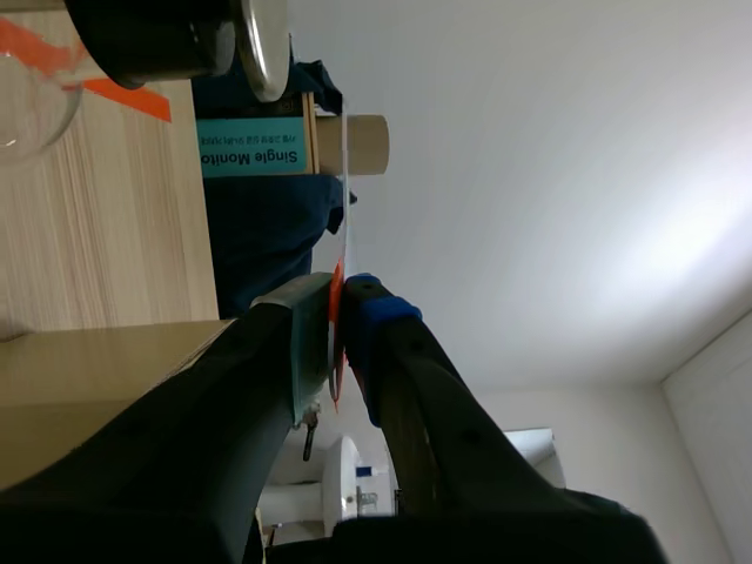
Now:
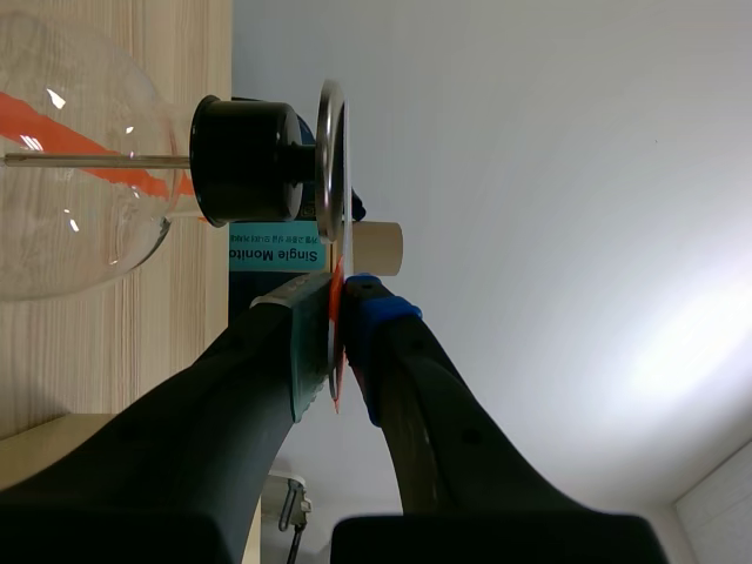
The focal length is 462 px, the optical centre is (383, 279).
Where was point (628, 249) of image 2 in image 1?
[628, 134]
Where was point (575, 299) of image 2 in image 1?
[571, 191]
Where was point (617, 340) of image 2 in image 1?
[613, 231]
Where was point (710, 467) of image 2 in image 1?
[697, 347]
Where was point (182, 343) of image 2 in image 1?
[157, 255]
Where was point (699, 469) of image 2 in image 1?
[687, 350]
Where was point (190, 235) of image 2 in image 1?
[149, 136]
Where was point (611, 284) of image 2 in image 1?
[609, 173]
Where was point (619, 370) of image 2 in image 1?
[615, 261]
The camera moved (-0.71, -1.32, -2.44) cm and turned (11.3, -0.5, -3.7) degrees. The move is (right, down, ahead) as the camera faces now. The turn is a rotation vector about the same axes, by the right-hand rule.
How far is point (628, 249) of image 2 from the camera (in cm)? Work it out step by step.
Match in image 1: (628, 134)
Lens distortion: small
Without the rotation = (628, 134) rotated by (-11.3, 0.5, 3.7) degrees = (630, 244)
Disparity in y = 244 - 249 = -5 px, too small to triangulate
Estimated depth ≈ 122.6 cm
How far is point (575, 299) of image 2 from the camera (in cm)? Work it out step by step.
Match in image 1: (571, 191)
Lens distortion: small
Without the rotation = (571, 191) rotated by (-11.3, 0.5, 3.7) degrees = (575, 295)
Disparity in y = 295 - 299 = -4 px, too small to triangulate
Estimated depth ≈ 134.8 cm
